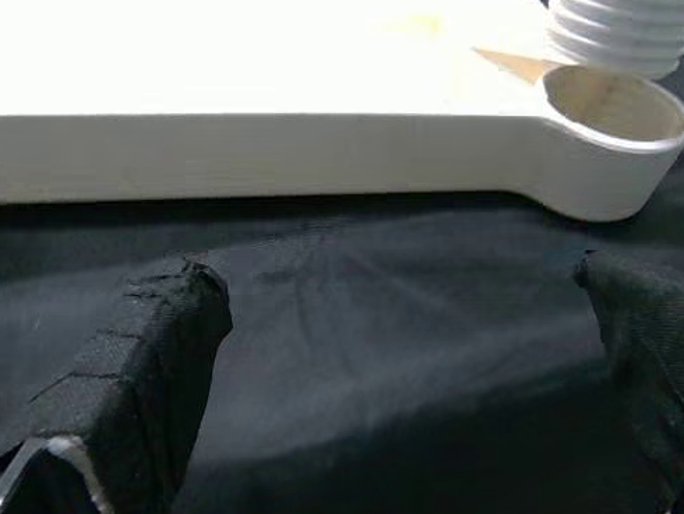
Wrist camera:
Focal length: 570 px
Please determine how far apart the corner socket at <609, 115> and the spot at <157, 393> are. In mm, please.
Roughly 202 mm.
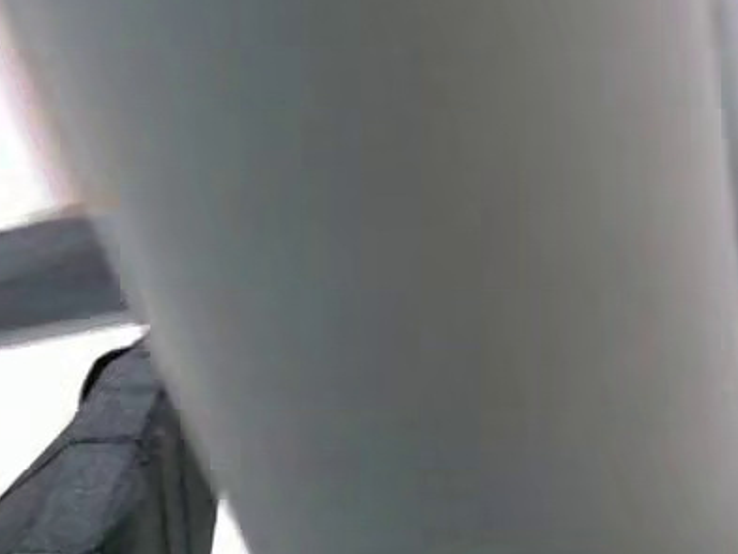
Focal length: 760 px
Please determine how far apart the spot at <455, 160> and the spot at <153, 523> are. In mm, please.
Roughly 44 mm.
